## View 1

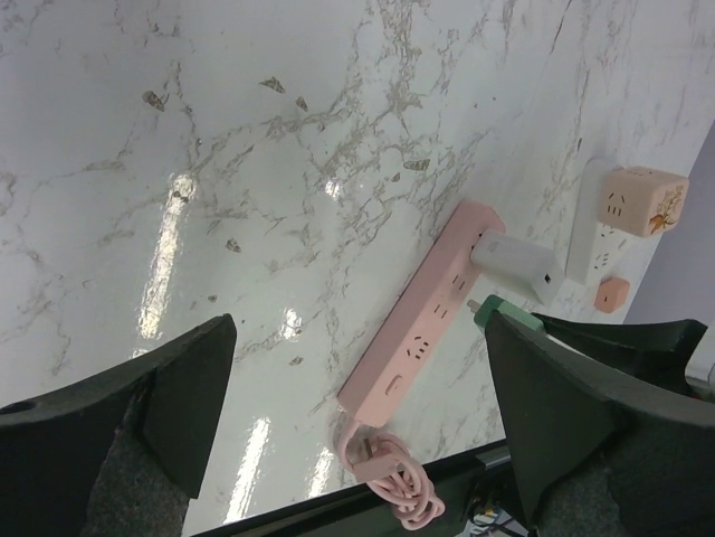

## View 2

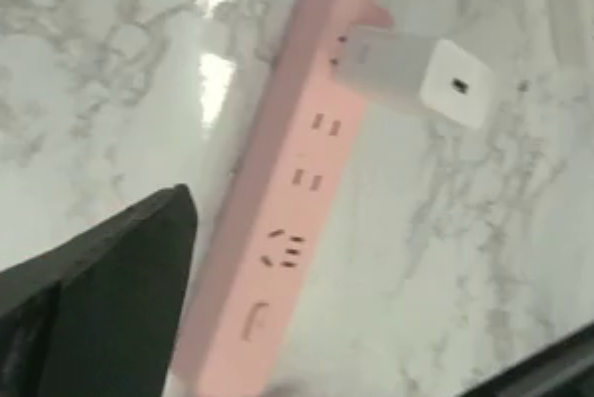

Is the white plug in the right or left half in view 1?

right

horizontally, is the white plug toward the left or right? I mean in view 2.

right

